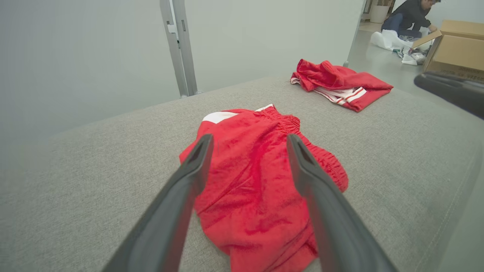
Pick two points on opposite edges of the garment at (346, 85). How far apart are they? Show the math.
Physical span ≈ 19.9 cm
Edge pixels: (297, 66), (377, 98)
Span in pixels = √((377 - 297)² + (98 - 66)²) = 86 px
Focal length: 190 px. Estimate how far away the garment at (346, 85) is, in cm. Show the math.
Depth = focal length × physical span / span in pixels = 190 × 19.9 / 86 = 44.0 cm
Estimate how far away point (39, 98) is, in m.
0.500
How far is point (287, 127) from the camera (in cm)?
21.9
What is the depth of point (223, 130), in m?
0.215
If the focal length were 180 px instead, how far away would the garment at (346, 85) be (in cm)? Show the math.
Depth = focal length × physical span / span in pixels = 180 × 19.9 / 86 = 41.7 cm
